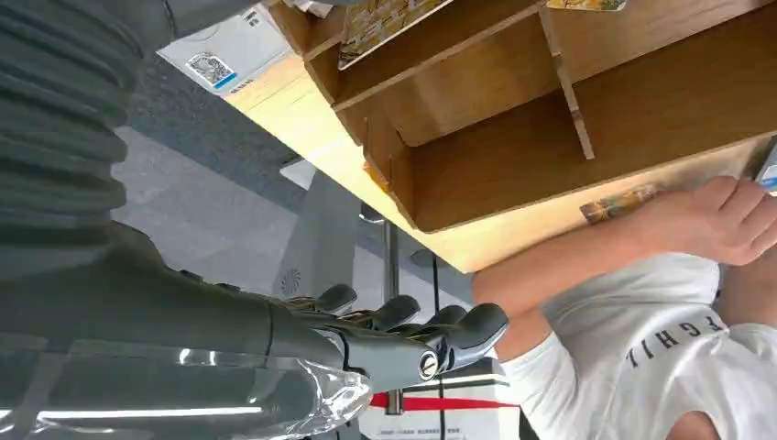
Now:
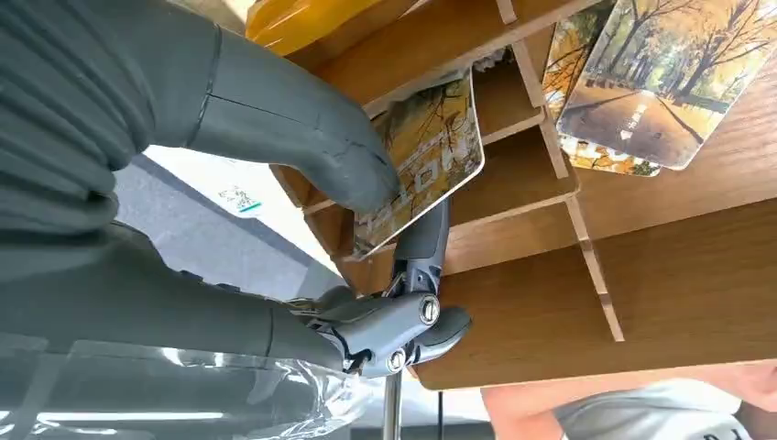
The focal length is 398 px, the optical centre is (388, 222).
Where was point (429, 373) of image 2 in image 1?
[423, 216]
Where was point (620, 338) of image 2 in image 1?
[591, 156]
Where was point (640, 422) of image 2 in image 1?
[621, 317]
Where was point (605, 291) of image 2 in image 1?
[576, 108]
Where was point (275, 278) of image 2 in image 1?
[267, 228]
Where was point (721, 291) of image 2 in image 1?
[677, 105]
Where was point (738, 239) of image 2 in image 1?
[693, 61]
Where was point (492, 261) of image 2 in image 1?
[478, 119]
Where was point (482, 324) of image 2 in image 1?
[471, 172]
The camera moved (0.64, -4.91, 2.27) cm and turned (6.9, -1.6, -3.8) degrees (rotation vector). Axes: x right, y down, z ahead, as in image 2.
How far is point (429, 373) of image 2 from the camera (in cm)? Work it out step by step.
Same point in image 1: (423, 216)
Lens distortion: small
With the camera's turn undone = (423, 216) rotated by (-6.9, 1.6, 3.8) degrees = (433, 267)
Shift in y = 267 - 373 = -106 px
Pixels from centre = 267 - 222 = 45 px
Depth = (focal length * move down - pixels from centre * move ahead) / shift = (398 * (-4.91) - 45 * 2.27) / (-106) = (-1954.18 - 102.15) / (-106) = -2056.33 / (-106) = 19.4 cm
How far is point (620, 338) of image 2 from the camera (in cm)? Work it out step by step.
Same point in image 1: (591, 156)
Lens distortion: small
With the camera's turn undone = (591, 156) rotated by (-6.9, 1.6, 3.8) degrees = (605, 218)
Shift in y = 218 - 338 = -120 px
Pixels from centre = 218 - 222 = -4 px
Depth = (focal length * move down - pixels from centre * move ahead) / shift = (398 * (-4.91) - (-4) * 2.27) / (-120) = (-1954.18 - (-9.08)) / (-120) = -1945.1 / (-120) = 16.2 cm
